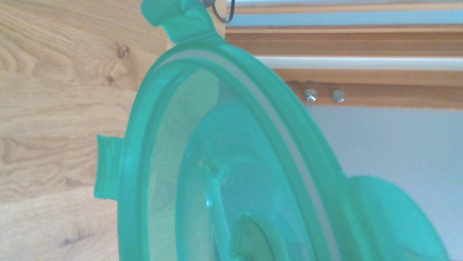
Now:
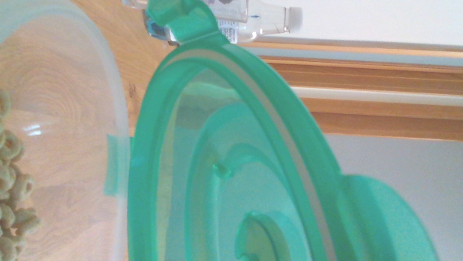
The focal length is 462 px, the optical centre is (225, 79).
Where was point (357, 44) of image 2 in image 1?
[446, 0]
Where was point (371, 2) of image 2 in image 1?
out of view
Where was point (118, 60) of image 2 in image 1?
[89, 16]
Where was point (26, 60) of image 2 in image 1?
out of view
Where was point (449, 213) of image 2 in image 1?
out of view
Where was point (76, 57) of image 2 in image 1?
[3, 7]
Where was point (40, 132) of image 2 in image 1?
out of view
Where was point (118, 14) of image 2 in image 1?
out of view
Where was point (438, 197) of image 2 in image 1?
out of view
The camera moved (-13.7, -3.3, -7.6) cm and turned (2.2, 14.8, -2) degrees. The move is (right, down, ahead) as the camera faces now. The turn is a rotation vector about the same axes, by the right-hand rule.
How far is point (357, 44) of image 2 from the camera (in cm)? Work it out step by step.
Same point in image 1: (446, 0)
Lens distortion: small
Without the rotation = (446, 0) rotated by (-2.2, -14.8, 2) degrees = (314, 29)
Parallax in x = 314 - 357 = -43 px
Pixels from centre = 314 - 225 = 89 px
Depth = (focal length * move right - pixels from centre * move ahead) / parallax = (462 * (-13.7) - 89 * (-7.6)) / (-43) = (-6329.4 - (-676.4)) / (-43) = -5653 / (-43) = 131.5 cm
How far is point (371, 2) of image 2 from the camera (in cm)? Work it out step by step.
Same point in image 1: out of view, so can't triangulate
Estimated depth ~ 111.0 cm
